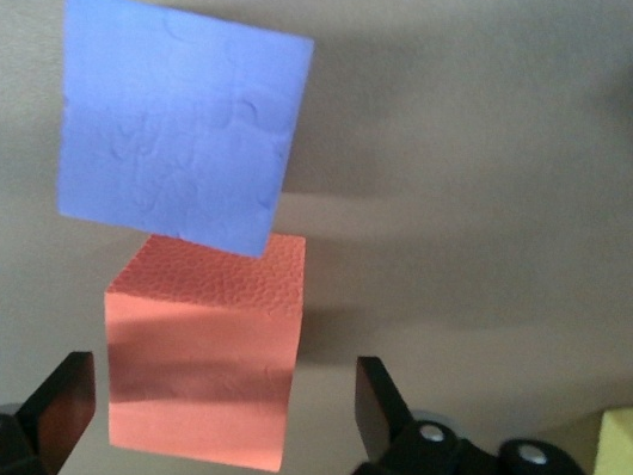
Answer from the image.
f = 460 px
Laterally, the yellow block at pixel <610, 437> lies away from the gripper tips by 16 cm to the right.
The straight-line distance between the gripper tips and the orange block at pixel <204, 320> is 4 cm.
The yellow block at pixel <610, 437> has a depth from the camera of 19 cm.
